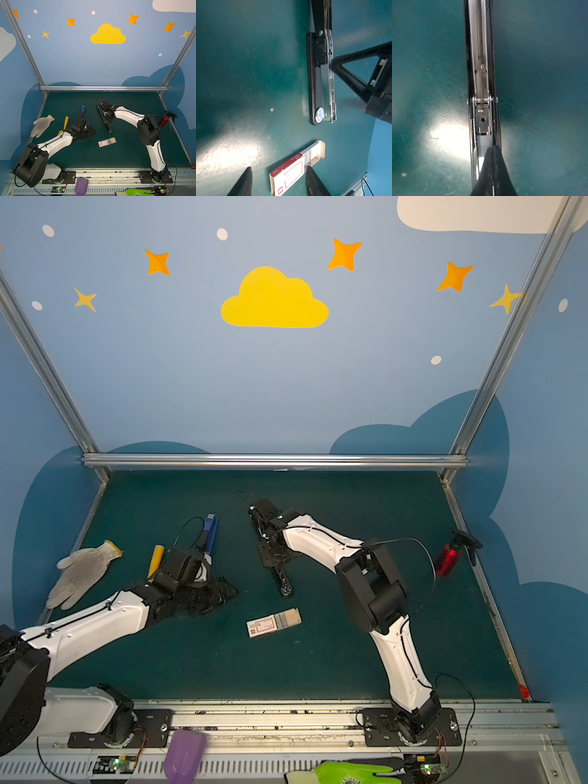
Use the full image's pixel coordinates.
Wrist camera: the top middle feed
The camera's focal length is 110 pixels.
Query: Would you say the open stapler at [321, 81] is less than 20 cm from the gripper's fingertips? True or false?
Result: true
Query: How far ahead of your fingertips is the staple box at [287, 173], counting only the way the gripper faces in cm? Round it.
Result: 5
Query: Give the up/down error between the gripper's forward axis and the staple box at [287, 173], measured in the wrist camera view. Measure in cm. Round it. Positive means down.
Result: +8
